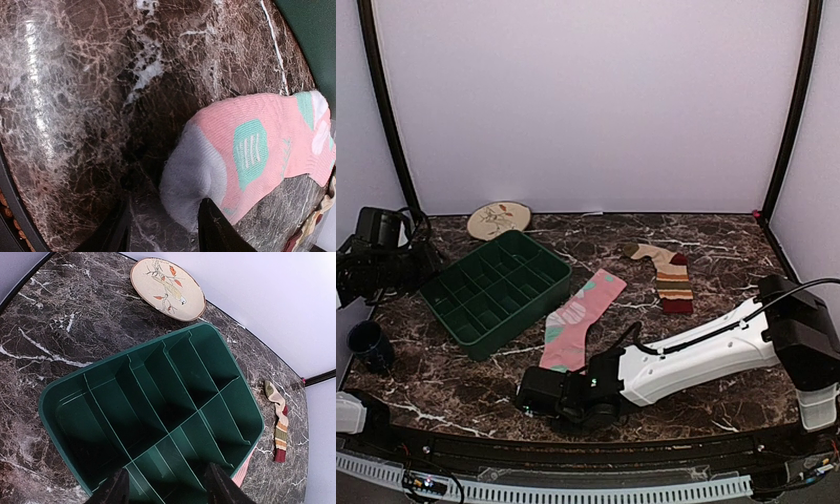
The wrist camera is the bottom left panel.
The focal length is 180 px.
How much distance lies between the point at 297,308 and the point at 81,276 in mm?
598

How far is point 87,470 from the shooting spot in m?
0.21

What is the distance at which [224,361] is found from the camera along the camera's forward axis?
0.32 metres

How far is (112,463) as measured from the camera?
23.0 cm

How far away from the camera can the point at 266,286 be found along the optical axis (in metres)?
0.40

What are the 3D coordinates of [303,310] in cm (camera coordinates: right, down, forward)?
(44.4, -21.5, 42.1)

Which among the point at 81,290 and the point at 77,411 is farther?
the point at 81,290

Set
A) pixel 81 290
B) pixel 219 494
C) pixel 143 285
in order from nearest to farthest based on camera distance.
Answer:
pixel 219 494 → pixel 81 290 → pixel 143 285

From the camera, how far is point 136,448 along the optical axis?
0.798 feet

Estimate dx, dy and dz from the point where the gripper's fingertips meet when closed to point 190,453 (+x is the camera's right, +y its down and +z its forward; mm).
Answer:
(47, 81, 212)

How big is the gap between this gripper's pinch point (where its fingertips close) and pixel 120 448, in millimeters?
135

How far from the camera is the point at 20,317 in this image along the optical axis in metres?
0.23

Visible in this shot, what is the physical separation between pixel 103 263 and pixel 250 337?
1.591ft

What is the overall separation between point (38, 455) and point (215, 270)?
21.36 inches

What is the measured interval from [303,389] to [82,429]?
3.047 ft

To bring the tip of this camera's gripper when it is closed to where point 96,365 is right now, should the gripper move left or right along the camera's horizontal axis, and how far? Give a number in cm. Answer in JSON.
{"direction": "left", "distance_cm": 7.6}

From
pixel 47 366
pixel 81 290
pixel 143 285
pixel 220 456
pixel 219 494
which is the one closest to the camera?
pixel 219 494

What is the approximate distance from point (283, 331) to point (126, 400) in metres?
0.58

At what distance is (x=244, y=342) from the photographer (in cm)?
50.7

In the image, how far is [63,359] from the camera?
0.25 m

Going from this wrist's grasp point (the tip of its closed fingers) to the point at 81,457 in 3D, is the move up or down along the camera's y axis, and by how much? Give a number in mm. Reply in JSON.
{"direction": "down", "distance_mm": 56}

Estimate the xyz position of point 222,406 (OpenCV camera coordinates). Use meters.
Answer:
(0.101, 0.047, 0.294)

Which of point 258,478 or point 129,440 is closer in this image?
point 129,440

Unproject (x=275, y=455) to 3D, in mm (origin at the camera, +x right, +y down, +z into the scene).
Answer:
(333, 228, 431)

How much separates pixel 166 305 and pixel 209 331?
0.396ft

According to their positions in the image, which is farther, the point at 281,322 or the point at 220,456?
the point at 281,322

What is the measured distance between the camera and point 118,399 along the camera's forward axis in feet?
0.89
